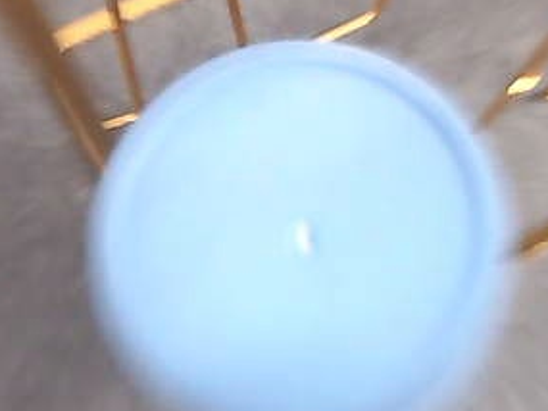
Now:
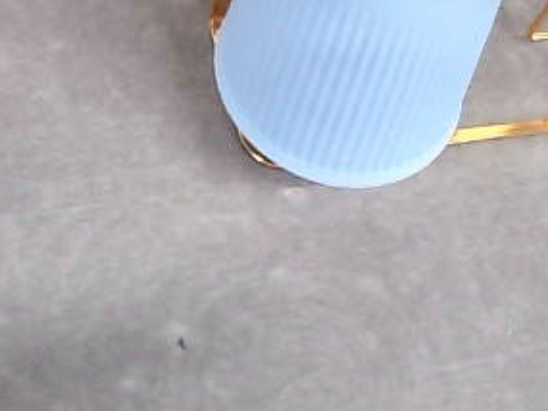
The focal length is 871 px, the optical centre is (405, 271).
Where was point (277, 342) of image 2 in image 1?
out of view
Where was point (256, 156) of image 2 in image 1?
hidden
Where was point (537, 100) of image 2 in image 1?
out of view
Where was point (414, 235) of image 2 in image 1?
out of view
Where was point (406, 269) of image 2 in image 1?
out of view
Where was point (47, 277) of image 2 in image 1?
out of view
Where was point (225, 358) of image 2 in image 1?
out of view
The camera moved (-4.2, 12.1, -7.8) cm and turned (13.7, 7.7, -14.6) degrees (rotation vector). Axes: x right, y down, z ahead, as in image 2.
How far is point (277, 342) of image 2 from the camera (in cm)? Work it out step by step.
In image 1: out of view, so can't triangulate
Estimated depth: about 29.9 cm
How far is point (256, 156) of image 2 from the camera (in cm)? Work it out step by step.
In image 1: hidden, so can't triangulate
Estimated depth: about 31.9 cm
